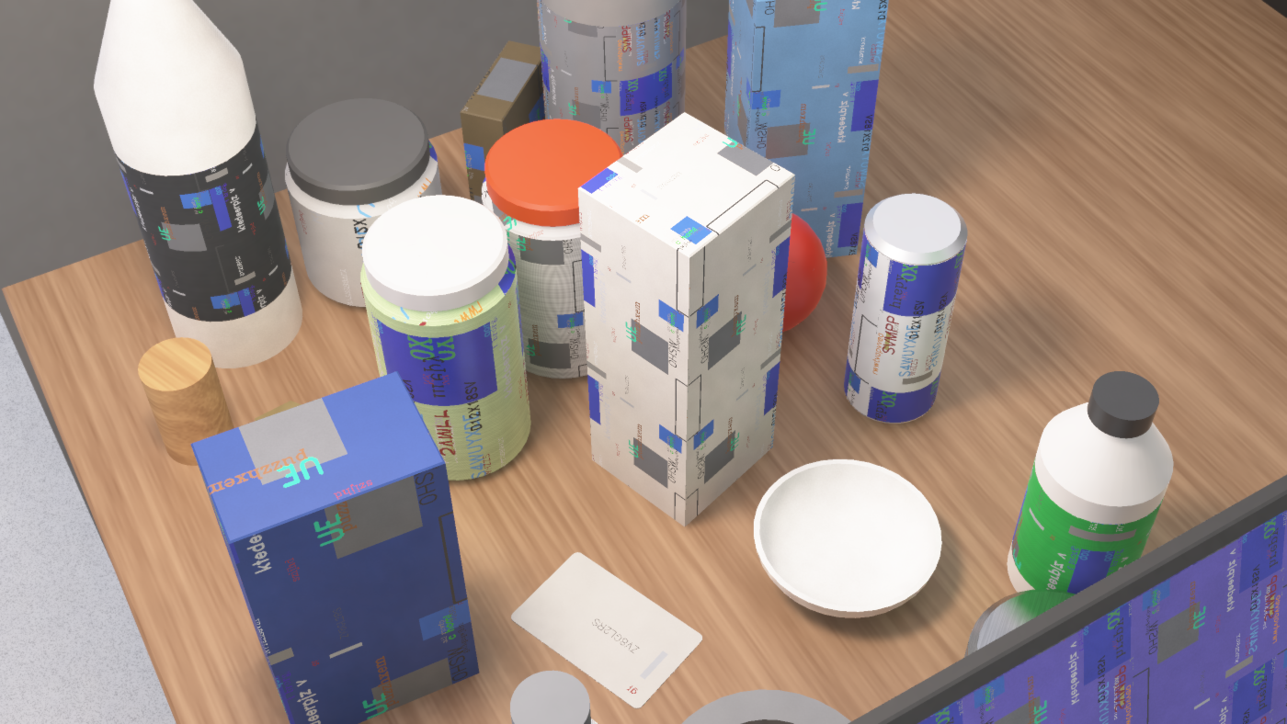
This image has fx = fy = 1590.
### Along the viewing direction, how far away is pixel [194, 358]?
The depth is 85.6 cm.

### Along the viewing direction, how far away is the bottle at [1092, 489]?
The depth is 74.2 cm.

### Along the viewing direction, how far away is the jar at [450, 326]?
The depth is 78.2 cm.

